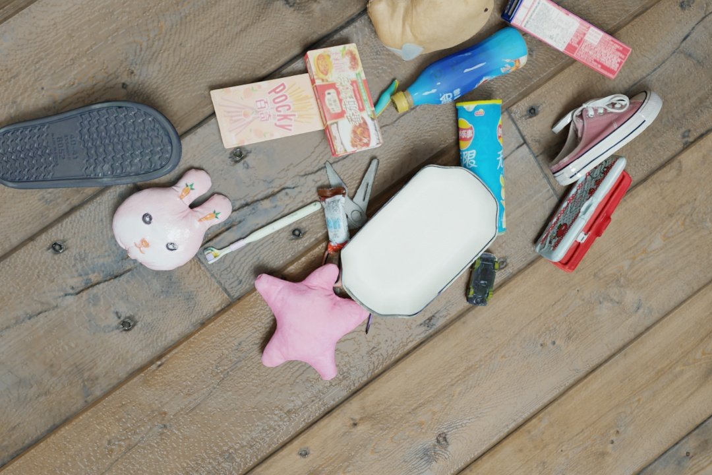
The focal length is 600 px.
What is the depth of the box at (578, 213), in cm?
100.4
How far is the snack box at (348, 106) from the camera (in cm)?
88.0
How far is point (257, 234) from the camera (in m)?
0.915
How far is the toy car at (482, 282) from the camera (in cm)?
101.3
